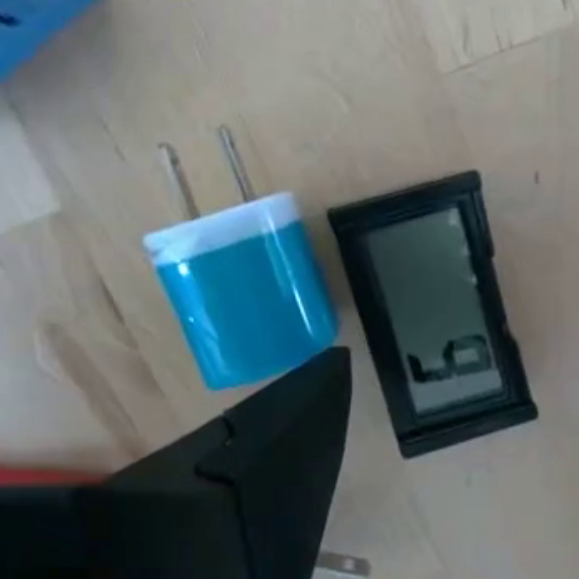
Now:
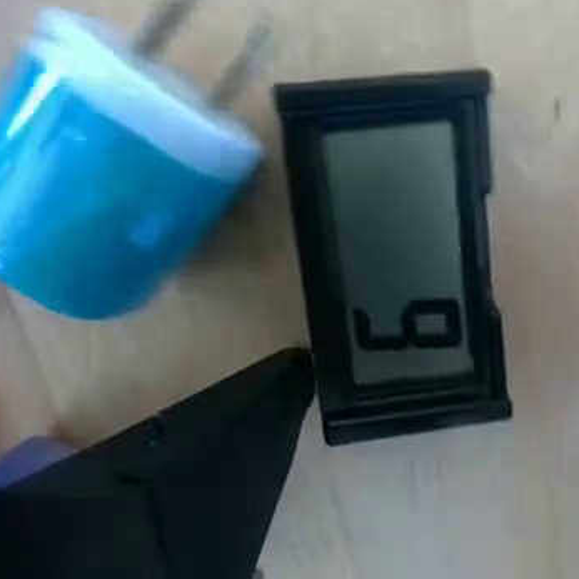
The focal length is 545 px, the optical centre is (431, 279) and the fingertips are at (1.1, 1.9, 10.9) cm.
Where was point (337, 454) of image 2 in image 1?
[411, 465]
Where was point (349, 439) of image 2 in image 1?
[418, 452]
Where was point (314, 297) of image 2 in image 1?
[378, 355]
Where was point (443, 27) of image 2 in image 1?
[441, 133]
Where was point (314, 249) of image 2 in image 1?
[373, 317]
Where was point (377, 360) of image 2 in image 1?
[430, 389]
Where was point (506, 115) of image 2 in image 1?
[498, 190]
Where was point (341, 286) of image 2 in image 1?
[395, 340]
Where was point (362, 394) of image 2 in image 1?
[423, 417]
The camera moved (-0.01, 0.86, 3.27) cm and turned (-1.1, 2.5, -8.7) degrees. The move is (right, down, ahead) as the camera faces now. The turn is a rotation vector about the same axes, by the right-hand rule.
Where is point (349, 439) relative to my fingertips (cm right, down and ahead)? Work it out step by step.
In image 1: (418, 452)
Lens distortion: small
Corrected for the turn = (418, 452) rotated by (1.1, -2.5, 8.7) degrees = (369, 435)
Disparity in x = 369 - 349 = 20 px
Pixels from centre = 369 - 431 = -62 px
Depth = (focal length * move right - pixels from centre * move ahead) / disparity = (545 * (-0.01) - (-62) * 3.27) / 20 = (-5.45 - (-202.74)) / 20 = 197.29 / 20 = 9.9 cm
Right of the camera = (x - centre x) * depth / focal length = (349 - 431) * 9.9 / 545 = -1.5 cm
Down from the camera = (y - centre y) * depth / focal length = (439 - 279) * 9.9 / 545 = 2.9 cm
Offset = (right, down, depth) - fingertips = (-1.5, 2.9, 9.9) - (1.1, 1.9, 10.9) = (-2.6, 1.0, -1.0) cm
Between the fingers? maybe
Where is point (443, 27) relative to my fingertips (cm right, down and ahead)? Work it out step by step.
In image 1: (441, 133)
Lens distortion: small
Corrected for the turn = (441, 133) rotated by (1.1, -2.5, 8.7) degrees = (440, 123)
Disparity in y = 123 - 27 = 96 px
Pixels from centre = 123 - 279 = -156 px
Depth = (focal length * move down - pixels from centre * move ahead) / disparity = (545 * 0.86 - (-156) * 3.27) / 96 = (468.7 - (-510.12)) / 96 = 978.82 / 96 = 10.2 cm
Right of the camera = (x - centre x) * depth / focal length = (443 - 431) * 10.2 / 545 = 0.2 cm
Down from the camera = (y - centre y) * depth / focal length = (27 - 279) * 10.2 / 545 = -4.7 cm
Offset = (right, down, depth) - fingertips = (0.2, -4.7, 10.2) - (1.1, 1.9, 10.9) = (-0.9, -6.6, -0.7) cm
Between the fingers? no
